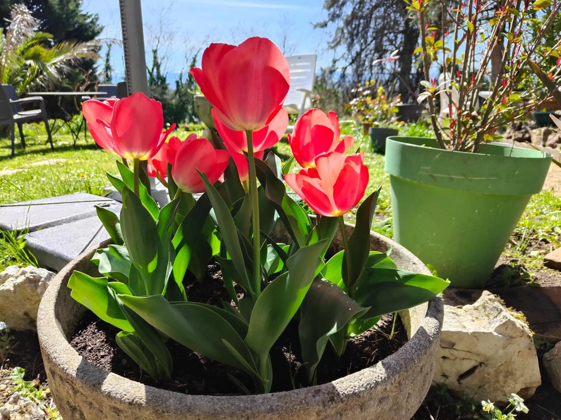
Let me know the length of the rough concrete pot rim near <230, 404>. 36.8 cm
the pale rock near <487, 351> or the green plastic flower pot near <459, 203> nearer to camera the pale rock
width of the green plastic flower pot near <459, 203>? 32.9 cm
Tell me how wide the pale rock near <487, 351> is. 20.9 cm
